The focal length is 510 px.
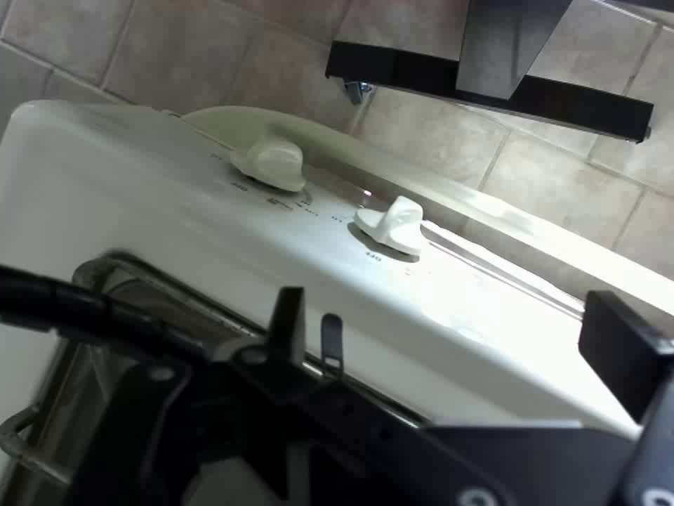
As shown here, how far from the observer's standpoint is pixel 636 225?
85.4 cm

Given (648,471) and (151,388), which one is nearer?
(648,471)

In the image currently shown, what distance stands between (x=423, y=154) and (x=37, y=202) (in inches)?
27.53

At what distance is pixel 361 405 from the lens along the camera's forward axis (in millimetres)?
92

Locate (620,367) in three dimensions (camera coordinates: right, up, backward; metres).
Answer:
(0.076, -0.031, -0.136)

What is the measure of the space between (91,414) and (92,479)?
0.809ft

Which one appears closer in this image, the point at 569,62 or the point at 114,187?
the point at 114,187

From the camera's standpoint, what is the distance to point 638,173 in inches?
33.31

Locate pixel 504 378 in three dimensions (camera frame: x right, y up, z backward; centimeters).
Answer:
(8.8, -6.6, -27.0)

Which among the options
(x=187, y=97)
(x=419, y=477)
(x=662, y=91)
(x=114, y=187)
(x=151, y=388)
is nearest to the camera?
(x=419, y=477)

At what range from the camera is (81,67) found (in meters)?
1.013

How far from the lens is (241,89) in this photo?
0.953m

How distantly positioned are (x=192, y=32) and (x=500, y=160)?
1.998 feet

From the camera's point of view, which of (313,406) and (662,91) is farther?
(662,91)

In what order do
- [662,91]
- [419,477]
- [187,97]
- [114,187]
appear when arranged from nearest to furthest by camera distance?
[419,477] → [114,187] → [662,91] → [187,97]

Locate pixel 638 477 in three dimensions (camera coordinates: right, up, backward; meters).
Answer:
(0.042, -0.032, -0.072)

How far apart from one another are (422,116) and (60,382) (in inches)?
29.34

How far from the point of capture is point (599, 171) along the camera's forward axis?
856 millimetres

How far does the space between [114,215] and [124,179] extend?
0.070 ft

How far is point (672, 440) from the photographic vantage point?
0.267 feet

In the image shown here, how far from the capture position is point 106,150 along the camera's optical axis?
0.295m

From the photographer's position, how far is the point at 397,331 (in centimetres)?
27.9
